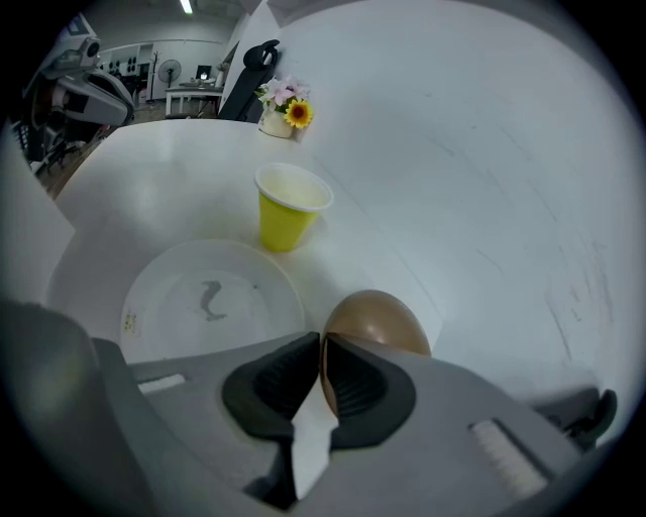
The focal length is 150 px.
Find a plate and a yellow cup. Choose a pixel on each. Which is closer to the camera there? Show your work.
Plate: pixel (207, 297), depth ≈ 11.4 cm
Yellow cup: pixel (295, 196), depth ≈ 15.4 cm
Compare the depths: 11.4 < 15.4
Answer: plate
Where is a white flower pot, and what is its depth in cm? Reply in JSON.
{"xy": [273, 122], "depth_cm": 36.9}
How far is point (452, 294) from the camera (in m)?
0.225
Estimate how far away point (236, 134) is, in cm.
32.1
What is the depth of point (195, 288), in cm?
11.2
